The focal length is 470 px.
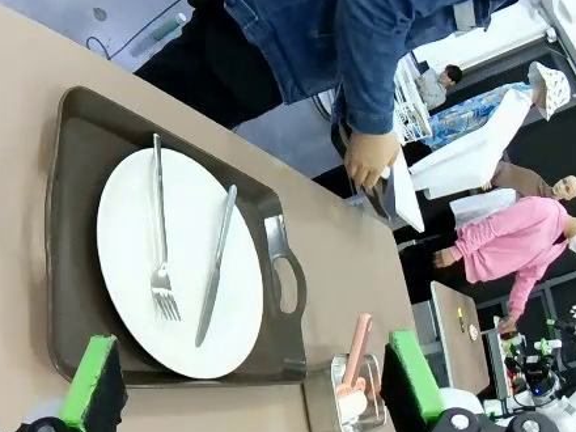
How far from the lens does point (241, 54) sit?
30.91 inches

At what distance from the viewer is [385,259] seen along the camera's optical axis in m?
1.158

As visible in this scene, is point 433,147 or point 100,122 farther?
point 433,147

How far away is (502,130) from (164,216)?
175.5 centimetres

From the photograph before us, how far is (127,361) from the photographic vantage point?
40.0 centimetres

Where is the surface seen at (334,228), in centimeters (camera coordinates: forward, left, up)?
(92.9, -9.1, -2.4)

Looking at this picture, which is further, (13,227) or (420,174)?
(420,174)

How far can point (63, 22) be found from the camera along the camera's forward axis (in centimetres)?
174.6

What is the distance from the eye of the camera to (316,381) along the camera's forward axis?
62.9 cm

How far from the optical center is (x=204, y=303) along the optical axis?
1.660 feet

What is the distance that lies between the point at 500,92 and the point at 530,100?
14.6cm

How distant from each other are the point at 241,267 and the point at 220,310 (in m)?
0.073

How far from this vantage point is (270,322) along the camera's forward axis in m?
0.620

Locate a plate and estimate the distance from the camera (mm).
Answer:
[186,245], 513 mm

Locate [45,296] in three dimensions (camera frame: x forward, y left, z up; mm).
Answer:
(353, 199, -67)

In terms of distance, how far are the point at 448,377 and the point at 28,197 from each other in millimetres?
1930

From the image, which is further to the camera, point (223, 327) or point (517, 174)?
point (517, 174)

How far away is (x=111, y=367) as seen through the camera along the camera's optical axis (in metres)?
0.125
